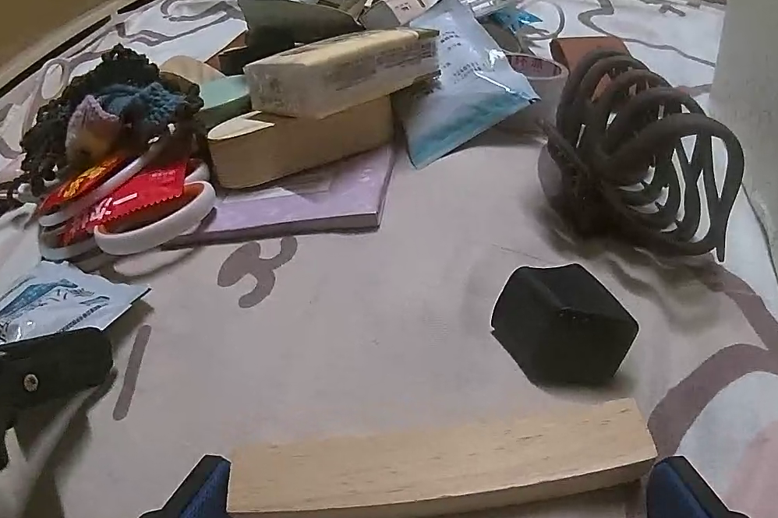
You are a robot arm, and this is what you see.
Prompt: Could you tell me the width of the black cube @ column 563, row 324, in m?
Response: 0.039 meters

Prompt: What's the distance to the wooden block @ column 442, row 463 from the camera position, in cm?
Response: 9.9 centimeters

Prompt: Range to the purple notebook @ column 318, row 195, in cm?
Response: 17.8 centimeters

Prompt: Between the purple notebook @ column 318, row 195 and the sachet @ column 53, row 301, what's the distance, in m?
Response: 0.111 meters

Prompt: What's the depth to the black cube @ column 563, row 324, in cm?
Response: 11.6 centimeters

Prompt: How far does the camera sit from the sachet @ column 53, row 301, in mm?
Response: 130 millimeters

